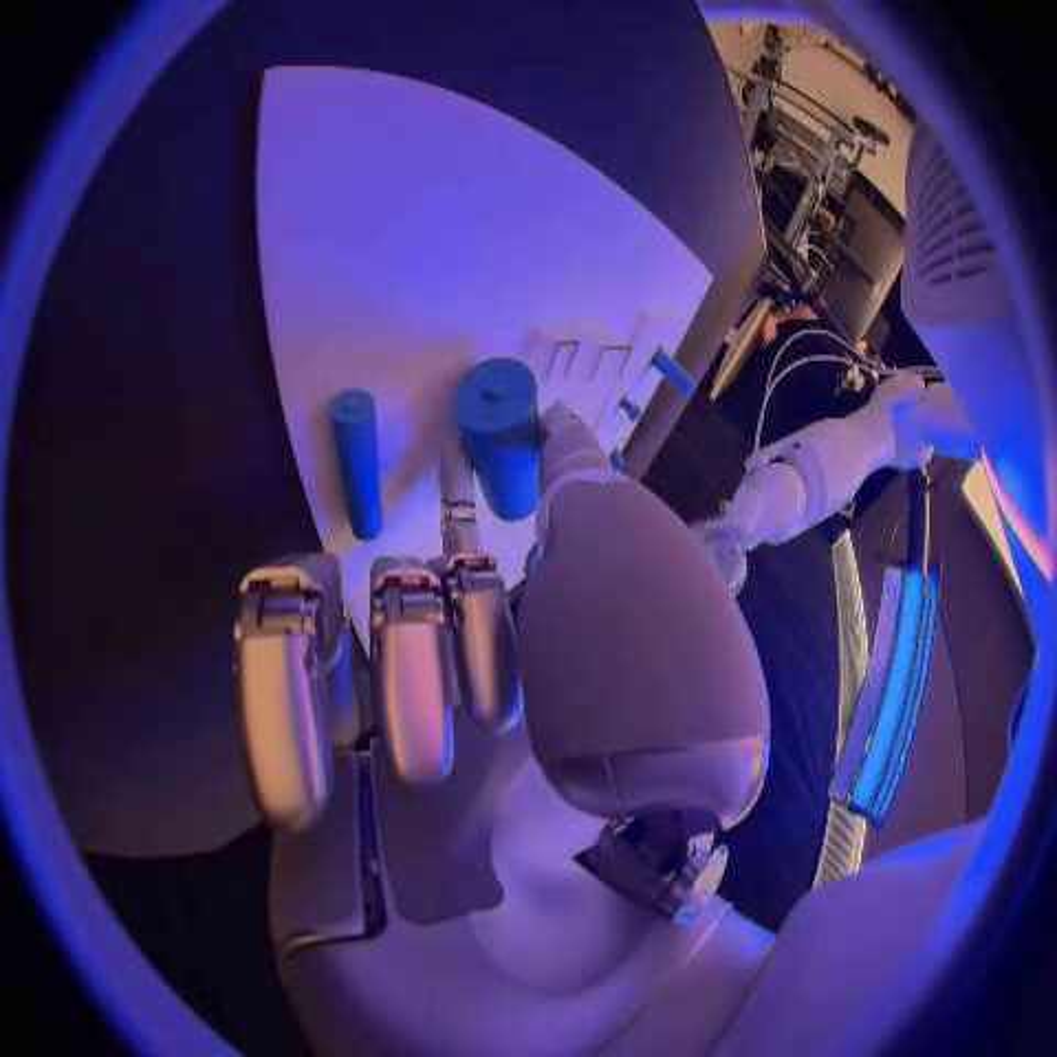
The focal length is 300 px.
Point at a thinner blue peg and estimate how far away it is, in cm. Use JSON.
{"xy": [353, 461], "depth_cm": 8.6}
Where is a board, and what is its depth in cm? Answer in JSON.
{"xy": [441, 221], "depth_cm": 7.1}
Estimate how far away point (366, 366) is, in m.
0.09
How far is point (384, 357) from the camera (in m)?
0.09
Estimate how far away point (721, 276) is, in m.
0.27
